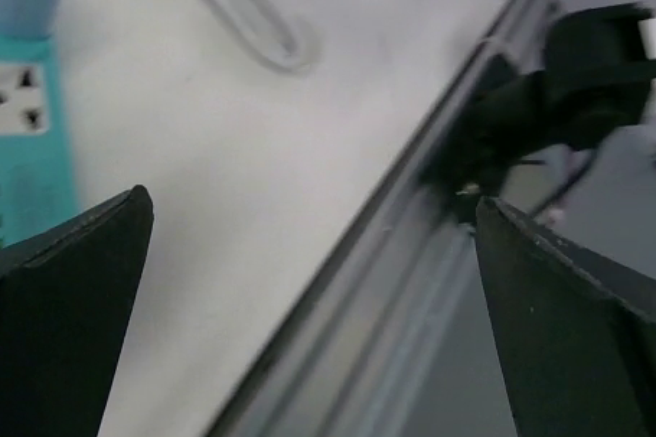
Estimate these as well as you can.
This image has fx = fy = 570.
> To get the teal power strip more centred, should the arm rotate the camera a bit left?
yes
> Someone sees this photo reflected in a mirror. Which half, left or right, should they look at to find the teal power strip?
right
